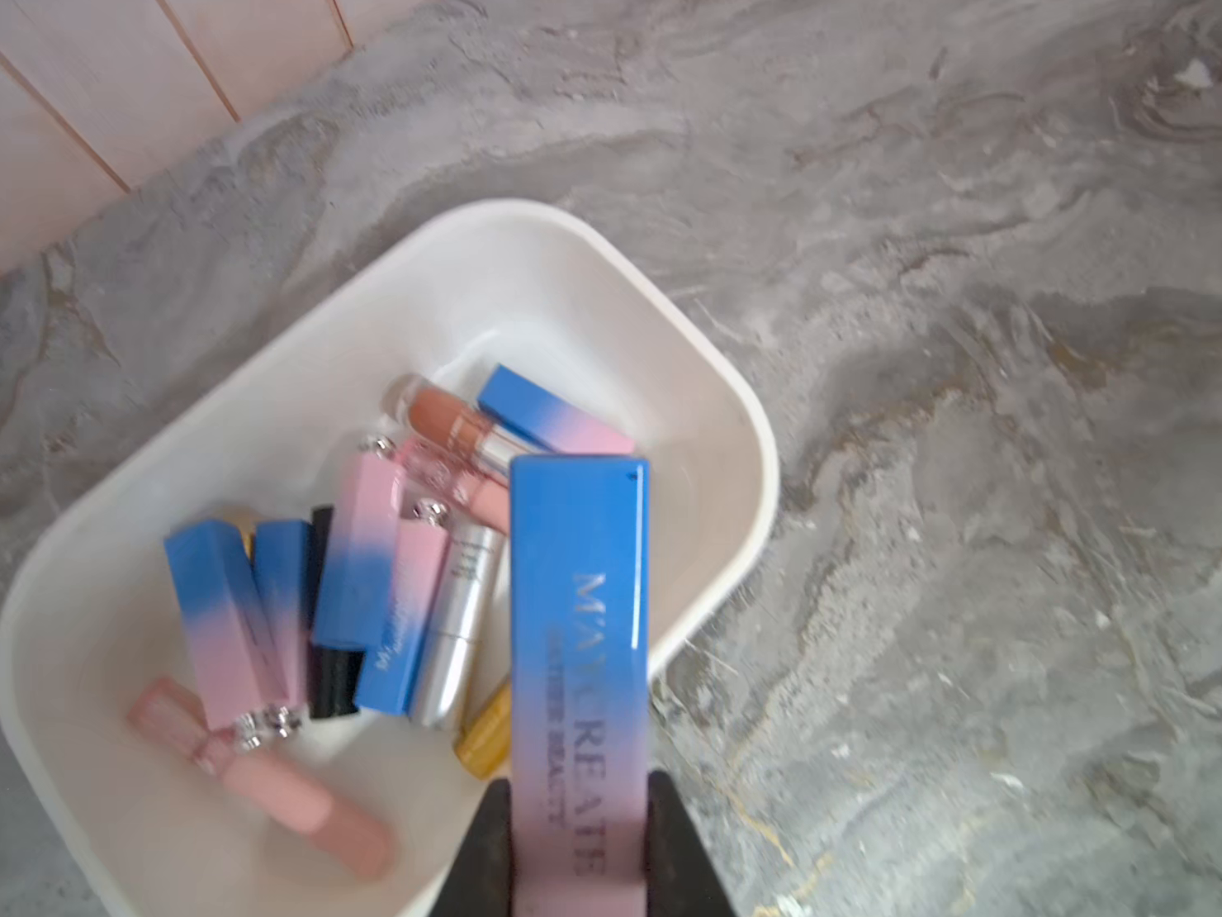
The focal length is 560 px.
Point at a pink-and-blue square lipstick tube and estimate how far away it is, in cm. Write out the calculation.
Location: (579, 498)
Endpoints: (512, 710), (646, 710)
Apparent size = 646 - 512 = 134 px
True size: about 1.9 cm
Distance = focal length * true size / apparent size = 560 * 1.9 / 134 = 7.9 cm
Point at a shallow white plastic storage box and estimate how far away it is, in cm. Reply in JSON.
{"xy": [507, 284], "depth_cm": 24.0}
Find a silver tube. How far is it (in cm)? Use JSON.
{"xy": [469, 573], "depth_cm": 22.5}
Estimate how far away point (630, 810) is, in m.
0.079
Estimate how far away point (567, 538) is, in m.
0.078
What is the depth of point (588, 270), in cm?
21.5
